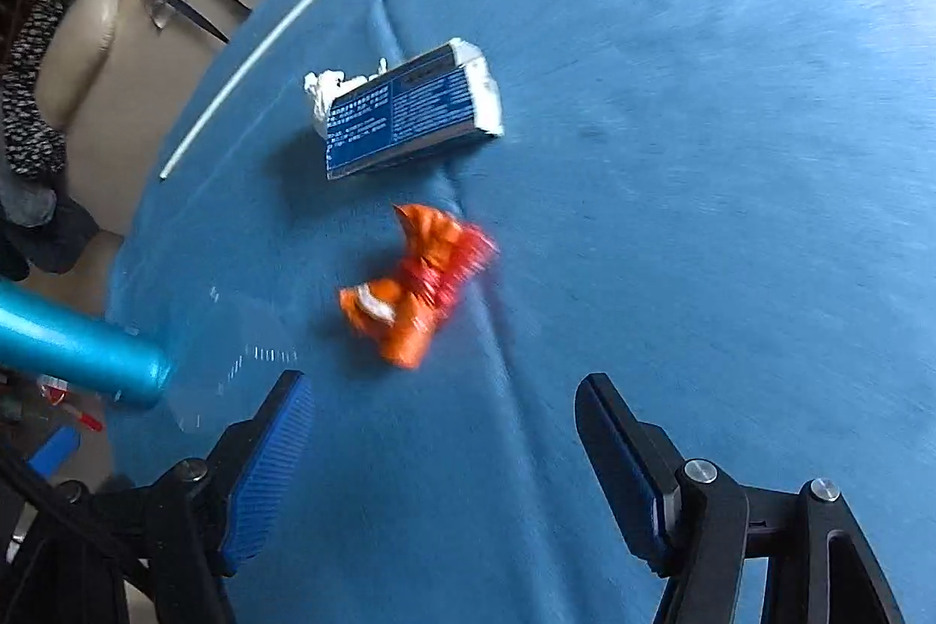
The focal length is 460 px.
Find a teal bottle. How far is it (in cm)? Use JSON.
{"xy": [49, 340], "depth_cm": 24.3}
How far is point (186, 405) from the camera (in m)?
0.29
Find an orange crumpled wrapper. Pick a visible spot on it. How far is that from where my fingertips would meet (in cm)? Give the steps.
Where the fingertips would meet: at (445, 380), depth ≈ 12.9 cm
Orange crumpled wrapper: at (426, 295), depth ≈ 19.6 cm
Ahead = object depth − fingertip depth = 19.6 − 12.9 = 6.7 cm
Right of the fingertips ≈ -0.7 cm
Down from the fingertips ≈ -1.9 cm
Total distance = √(ahead² + right² + down²) = √(6.7² + (-0.7)² + (-1.9)²) = 7.0 cm
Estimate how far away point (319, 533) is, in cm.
19.8
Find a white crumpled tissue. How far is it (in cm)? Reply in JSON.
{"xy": [324, 91], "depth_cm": 26.2}
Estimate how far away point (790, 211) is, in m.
0.14
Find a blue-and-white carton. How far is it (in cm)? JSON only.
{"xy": [411, 118], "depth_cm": 22.1}
